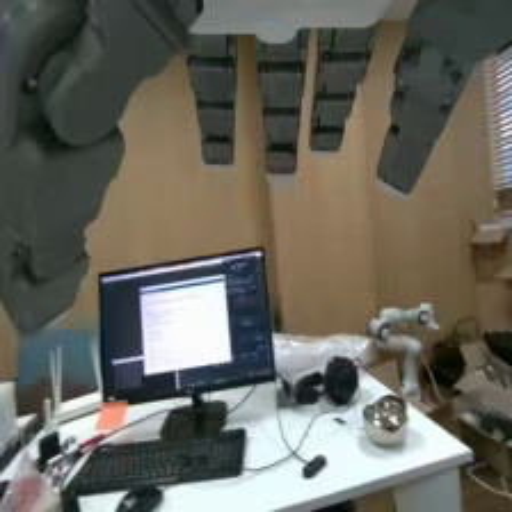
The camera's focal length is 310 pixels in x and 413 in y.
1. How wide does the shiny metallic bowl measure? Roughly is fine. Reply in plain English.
The shiny metallic bowl measures 0.10 m across.
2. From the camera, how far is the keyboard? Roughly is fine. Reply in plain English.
The distance from the camera to the keyboard is 0.83 m.
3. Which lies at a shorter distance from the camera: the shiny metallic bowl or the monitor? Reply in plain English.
Of the monitor and the shiny metallic bowl, the one nearer the lens is the shiny metallic bowl.
